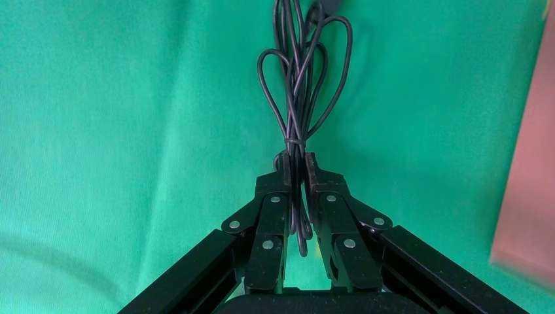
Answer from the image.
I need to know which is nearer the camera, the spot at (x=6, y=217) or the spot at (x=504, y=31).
the spot at (x=6, y=217)
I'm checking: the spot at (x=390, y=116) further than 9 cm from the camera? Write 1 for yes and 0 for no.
1
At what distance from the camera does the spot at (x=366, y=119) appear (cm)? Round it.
19 cm
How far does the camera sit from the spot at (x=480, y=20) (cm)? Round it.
20 cm
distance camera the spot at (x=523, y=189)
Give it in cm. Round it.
22 cm
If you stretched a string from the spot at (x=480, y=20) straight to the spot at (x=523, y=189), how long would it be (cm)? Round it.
13 cm
